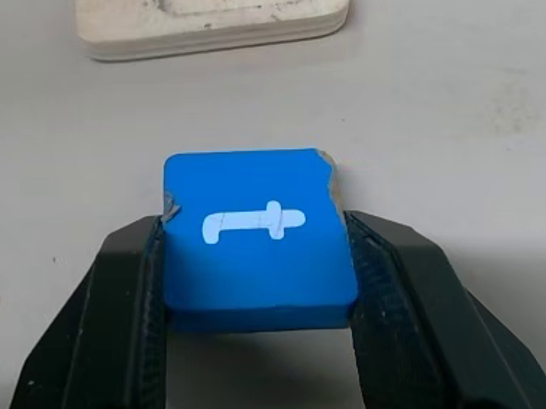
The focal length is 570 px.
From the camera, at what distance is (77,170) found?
4.12 inches

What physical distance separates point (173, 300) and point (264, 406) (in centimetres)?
2.4

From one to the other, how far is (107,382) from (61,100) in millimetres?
69

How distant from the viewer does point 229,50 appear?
0.119 metres

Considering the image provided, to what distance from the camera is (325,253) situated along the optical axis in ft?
0.304

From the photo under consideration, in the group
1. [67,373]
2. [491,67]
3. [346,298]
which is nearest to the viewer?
[67,373]

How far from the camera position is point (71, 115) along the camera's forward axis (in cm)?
10.9

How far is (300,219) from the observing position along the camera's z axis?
9.6 centimetres

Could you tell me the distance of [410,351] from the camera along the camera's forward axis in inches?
2.76

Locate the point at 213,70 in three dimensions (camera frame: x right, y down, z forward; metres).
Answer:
(-0.012, -0.027, 0.116)

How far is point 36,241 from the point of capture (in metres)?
0.099

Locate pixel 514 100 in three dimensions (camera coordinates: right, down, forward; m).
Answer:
(0.046, -0.020, 0.116)

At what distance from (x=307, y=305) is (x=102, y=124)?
0.174ft

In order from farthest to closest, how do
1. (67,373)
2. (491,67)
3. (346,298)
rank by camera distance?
1. (491,67)
2. (346,298)
3. (67,373)

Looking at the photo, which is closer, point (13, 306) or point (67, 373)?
point (67, 373)

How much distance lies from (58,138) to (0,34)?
1.25 inches

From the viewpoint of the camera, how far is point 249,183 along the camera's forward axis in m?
0.099

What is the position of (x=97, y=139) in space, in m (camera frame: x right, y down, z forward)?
(-0.034, -0.012, 0.107)

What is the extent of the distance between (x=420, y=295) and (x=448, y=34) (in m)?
0.071

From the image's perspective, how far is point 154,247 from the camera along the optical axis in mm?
84

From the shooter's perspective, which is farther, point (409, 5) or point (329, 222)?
point (409, 5)

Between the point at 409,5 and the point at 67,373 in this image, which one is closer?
the point at 67,373
